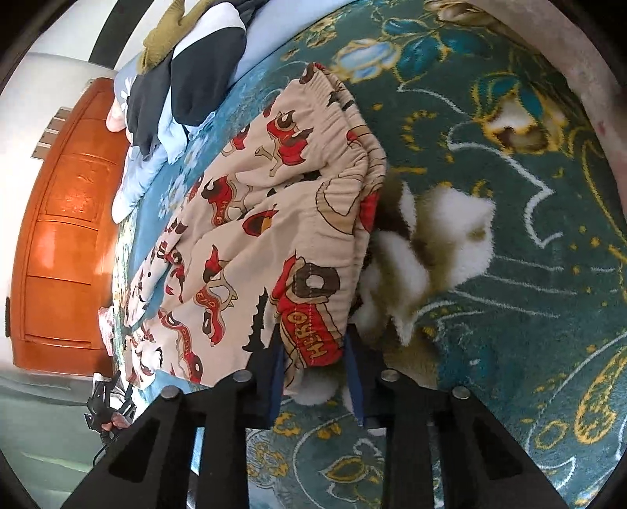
Could you work out the distance between the surface at (318, 129) and the surface at (512, 332)?
A) 77 mm
B) 39 mm
C) 150 mm
D) 20 mm
=> C
Distance from the surface at (459, 190) to the surface at (216, 342)?
A) 209 mm
B) 52 mm
C) 104 mm
=> A
Length of the straight line joining the surface at (468, 144) and the surface at (373, 290)?
A) 61 mm
B) 94 mm
=> B
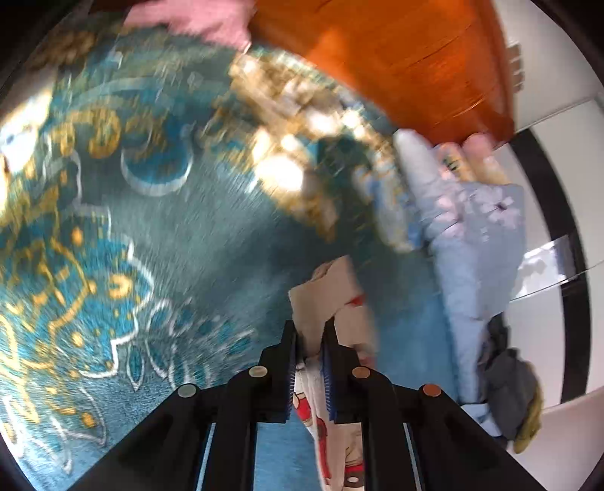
Could you work out the distance between the surface at (235, 152) and the surface at (251, 155)?
=> 16 mm
Distance from the surface at (474, 244) to the surface at (349, 350)?
A) 206 mm
B) 358 mm
C) 624 mm
=> C
Length of the straight line joining the surface at (307, 142) and the surface at (267, 110)?
A) 62 mm
B) 101 mm
C) 271 mm
D) 166 mm
=> A
